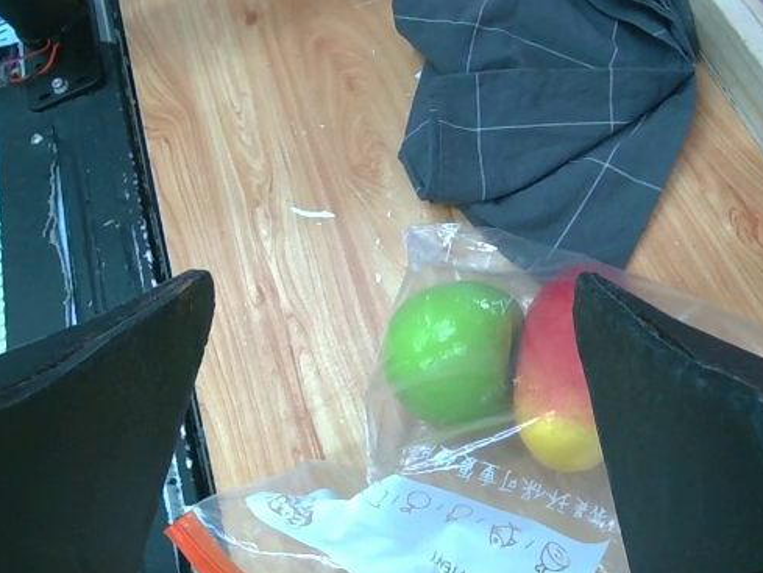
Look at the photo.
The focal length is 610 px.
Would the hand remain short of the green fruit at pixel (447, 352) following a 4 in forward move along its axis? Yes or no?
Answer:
no
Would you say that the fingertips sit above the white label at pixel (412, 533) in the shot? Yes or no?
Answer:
Yes.
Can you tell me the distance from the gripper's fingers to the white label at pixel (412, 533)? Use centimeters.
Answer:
Close to 12.5 cm.
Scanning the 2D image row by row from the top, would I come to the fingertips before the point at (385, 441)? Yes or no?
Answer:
Yes.
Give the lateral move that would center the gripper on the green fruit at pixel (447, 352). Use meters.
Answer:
Maybe 0.021 m to the right.
